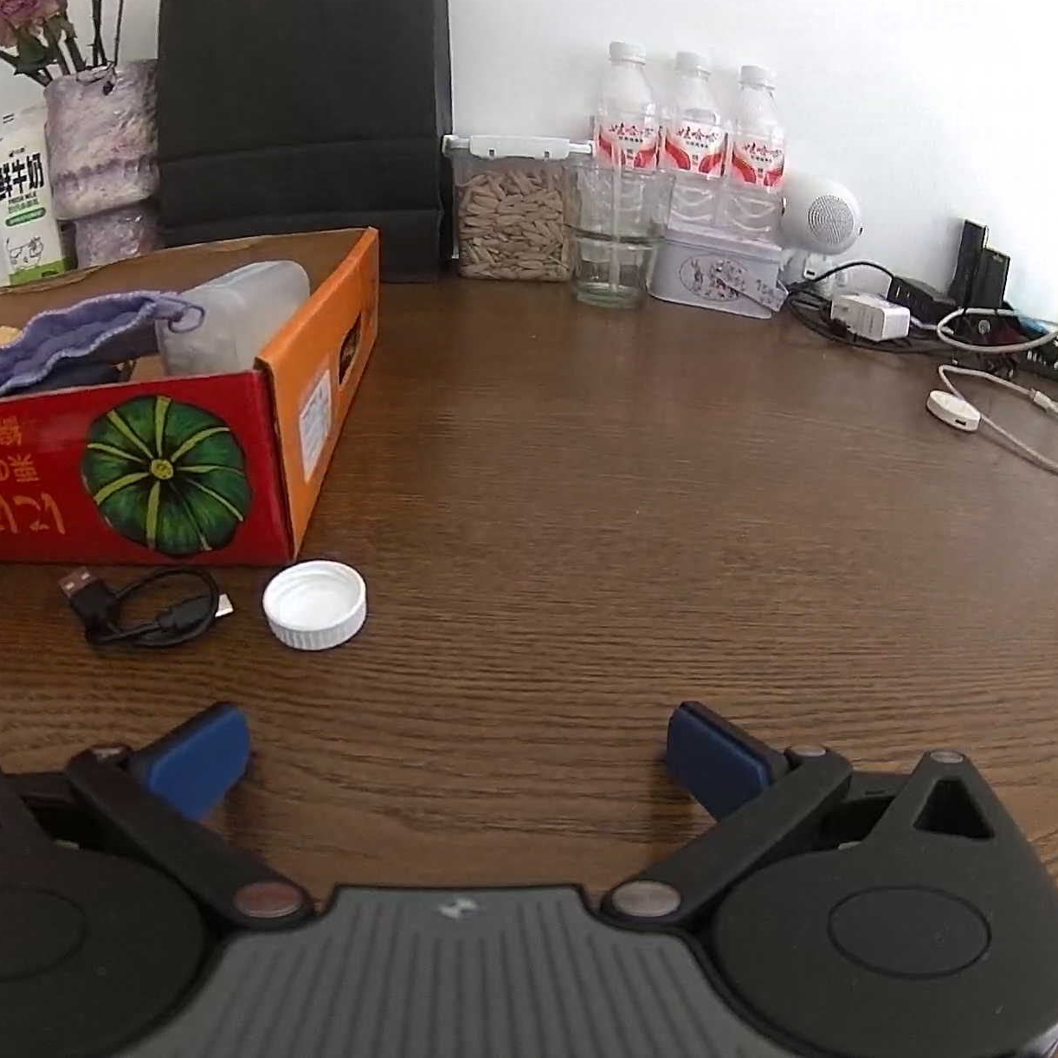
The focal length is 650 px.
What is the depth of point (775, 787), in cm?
7.6
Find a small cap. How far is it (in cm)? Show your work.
Position in the image: (317, 603)
Endpoints: (263, 606), (365, 606)
Size in the image = 365 - 263 = 102 px
True size: about 3.0 cm
Depth = focal length * true size / size in the image = 650 * 3.0 / 102 = 19.1 cm
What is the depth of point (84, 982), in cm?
3.8
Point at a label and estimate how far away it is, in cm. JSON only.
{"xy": [697, 145], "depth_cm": 45.5}
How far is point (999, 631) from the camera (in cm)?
18.1
